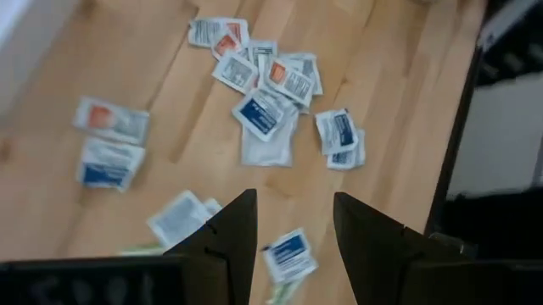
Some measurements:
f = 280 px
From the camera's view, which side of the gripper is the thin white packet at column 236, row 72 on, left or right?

left

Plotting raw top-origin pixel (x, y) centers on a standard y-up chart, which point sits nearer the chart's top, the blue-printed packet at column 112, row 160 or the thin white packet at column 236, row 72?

the blue-printed packet

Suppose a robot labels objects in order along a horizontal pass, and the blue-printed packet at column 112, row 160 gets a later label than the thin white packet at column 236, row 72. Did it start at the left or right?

right

